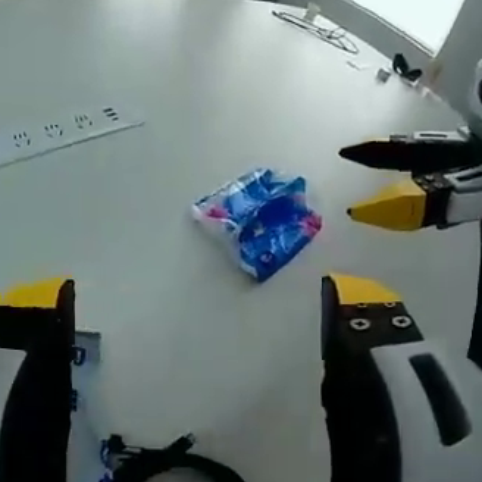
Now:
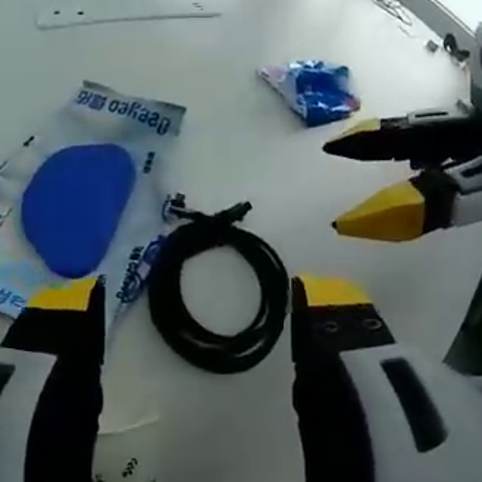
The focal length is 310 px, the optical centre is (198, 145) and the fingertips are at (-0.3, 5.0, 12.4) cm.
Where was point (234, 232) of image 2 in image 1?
[185, 457]
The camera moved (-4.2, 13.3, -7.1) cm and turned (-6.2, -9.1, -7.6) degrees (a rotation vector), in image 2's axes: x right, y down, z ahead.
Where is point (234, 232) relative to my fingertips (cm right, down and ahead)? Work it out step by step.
Same point in image 1: (185, 457)
Lens distortion: too large to triangulate
Depth by eye ≈ 22.3 cm
Right of the camera ≈ 2.7 cm
Down from the camera ≈ 6.5 cm
From the fingertips = (right, down, depth) - fingertips = (2.7, 6.5, 22.3) - (-0.3, 5.0, 12.4) = (3.0, 1.5, 9.9) cm
Between the fingers? no
